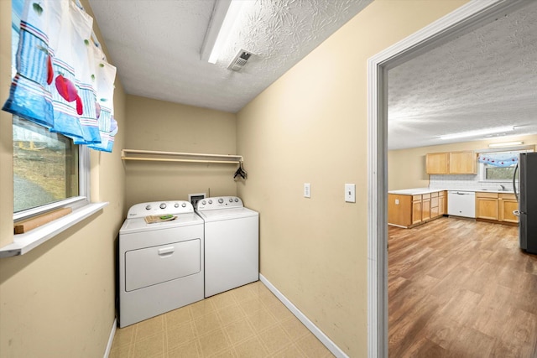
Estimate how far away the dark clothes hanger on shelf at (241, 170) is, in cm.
286.9
